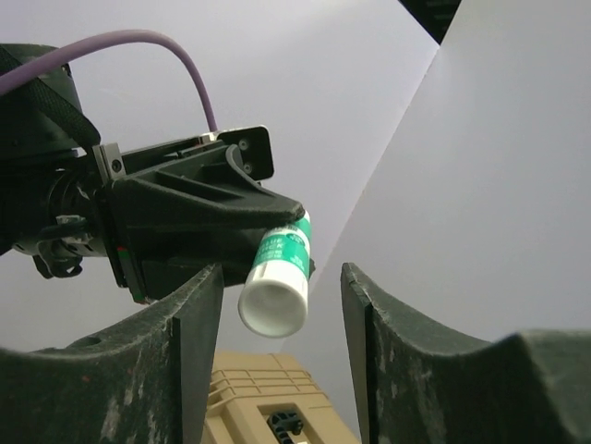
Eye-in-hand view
What's the camera depth reading for point [42, 341]? Answer in cm. Answer in JSON. -> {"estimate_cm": 62.0}
Report the point-to-point distance between point [393, 415] and point [537, 152]. Answer in cm. Answer in JSON. -> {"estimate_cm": 65.6}
How far away does point [548, 308] sit from the point where this was shot? Answer in cm. Answer in JSON. -> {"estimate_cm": 52.1}
What distance separates point [362, 265] from the camera? Answer in cm. Answer in JSON. -> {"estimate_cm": 79.8}
